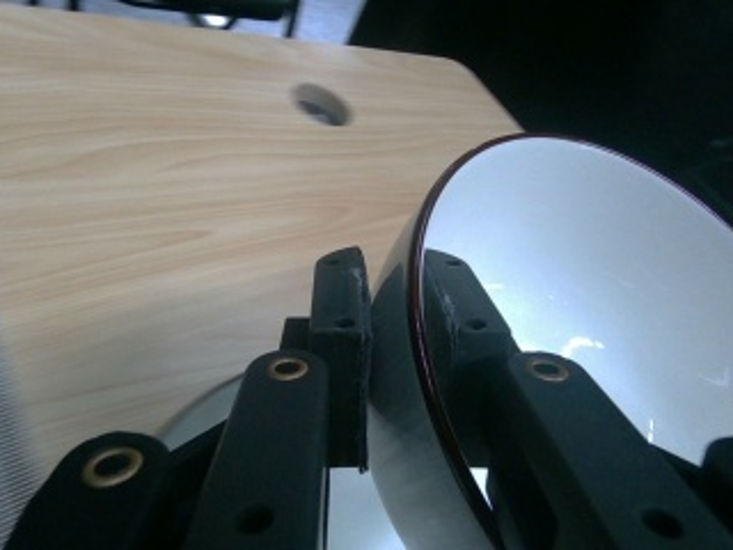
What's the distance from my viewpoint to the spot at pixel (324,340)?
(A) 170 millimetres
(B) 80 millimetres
B
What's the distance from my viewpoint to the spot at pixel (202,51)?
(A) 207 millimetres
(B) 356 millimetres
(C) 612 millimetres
B
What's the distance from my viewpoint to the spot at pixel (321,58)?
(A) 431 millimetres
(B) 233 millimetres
A
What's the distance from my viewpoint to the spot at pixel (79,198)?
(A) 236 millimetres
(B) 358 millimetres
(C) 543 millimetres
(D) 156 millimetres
A
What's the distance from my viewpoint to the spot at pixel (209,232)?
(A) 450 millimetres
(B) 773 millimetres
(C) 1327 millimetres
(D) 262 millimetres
D
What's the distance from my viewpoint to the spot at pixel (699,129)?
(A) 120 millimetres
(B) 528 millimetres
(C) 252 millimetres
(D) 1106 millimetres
D
